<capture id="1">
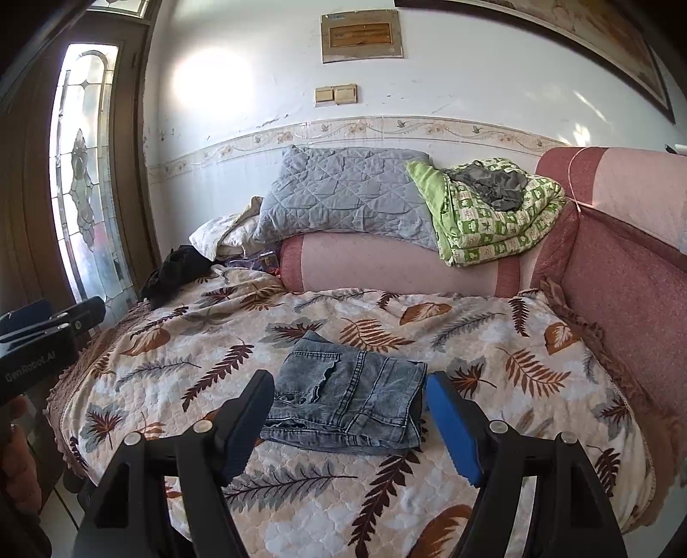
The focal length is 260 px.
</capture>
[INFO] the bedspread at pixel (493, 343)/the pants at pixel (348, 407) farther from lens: the bedspread
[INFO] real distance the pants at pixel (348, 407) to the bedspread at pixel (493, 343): 362 millimeters
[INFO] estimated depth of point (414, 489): 270 millimeters
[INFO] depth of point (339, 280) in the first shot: 823 millimeters
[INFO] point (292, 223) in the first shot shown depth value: 798 millimeters
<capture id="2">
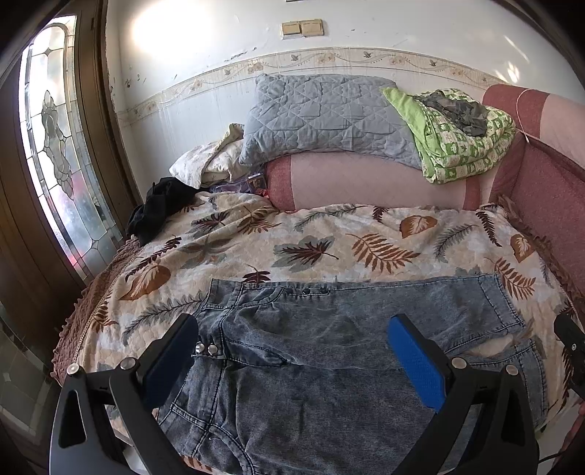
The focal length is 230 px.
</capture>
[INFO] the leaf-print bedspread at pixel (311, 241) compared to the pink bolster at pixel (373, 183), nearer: the leaf-print bedspread
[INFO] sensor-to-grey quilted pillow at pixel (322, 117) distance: 601 millimeters
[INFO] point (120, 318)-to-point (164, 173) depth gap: 678 millimeters
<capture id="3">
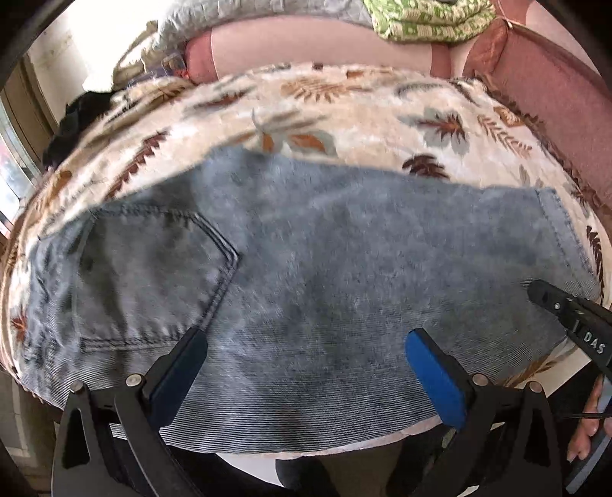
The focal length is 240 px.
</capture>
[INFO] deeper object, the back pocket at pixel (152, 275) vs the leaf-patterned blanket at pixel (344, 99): the leaf-patterned blanket
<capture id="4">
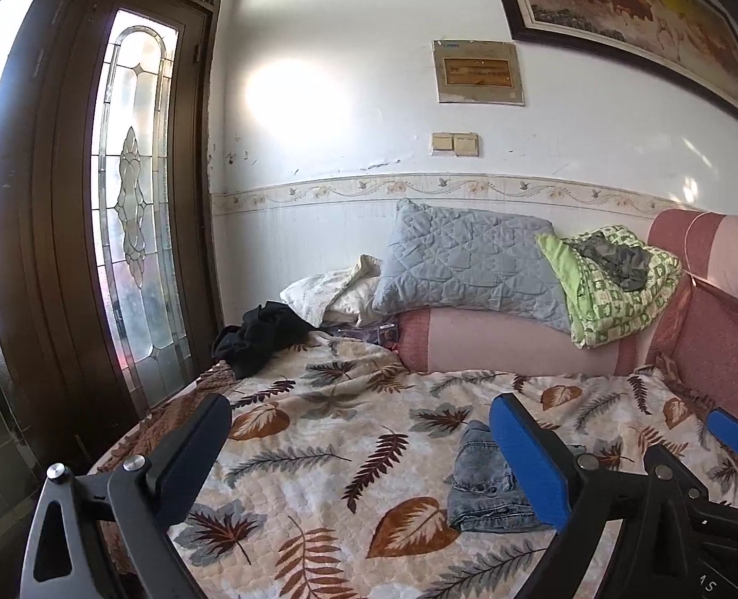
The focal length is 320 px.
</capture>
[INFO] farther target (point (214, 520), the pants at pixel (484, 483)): the pants at pixel (484, 483)
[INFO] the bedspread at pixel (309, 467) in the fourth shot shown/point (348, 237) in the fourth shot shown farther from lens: point (348, 237) in the fourth shot shown
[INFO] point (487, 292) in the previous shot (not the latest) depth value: 136 millimeters
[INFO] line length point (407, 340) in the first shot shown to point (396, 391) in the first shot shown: 204 millimeters
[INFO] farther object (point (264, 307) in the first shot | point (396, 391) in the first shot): point (264, 307) in the first shot
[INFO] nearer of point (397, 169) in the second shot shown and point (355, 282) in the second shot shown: point (355, 282) in the second shot shown
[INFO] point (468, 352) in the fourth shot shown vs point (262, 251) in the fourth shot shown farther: point (262, 251) in the fourth shot shown
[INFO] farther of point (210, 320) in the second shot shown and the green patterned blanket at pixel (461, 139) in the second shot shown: the green patterned blanket at pixel (461, 139) in the second shot shown
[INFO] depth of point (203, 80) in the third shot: 459 millimeters
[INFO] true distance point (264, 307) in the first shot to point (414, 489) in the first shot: 615 millimeters
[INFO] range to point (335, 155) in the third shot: 229 millimeters
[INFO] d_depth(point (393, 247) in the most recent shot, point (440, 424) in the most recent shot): 333 millimeters
